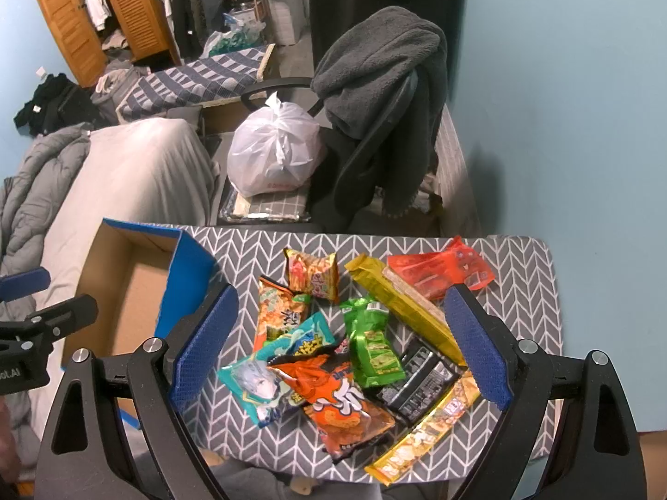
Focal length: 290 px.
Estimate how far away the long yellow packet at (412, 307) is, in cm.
38.7
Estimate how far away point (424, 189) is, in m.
1.123
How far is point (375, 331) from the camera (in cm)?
34.7
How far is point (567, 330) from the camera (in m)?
0.332
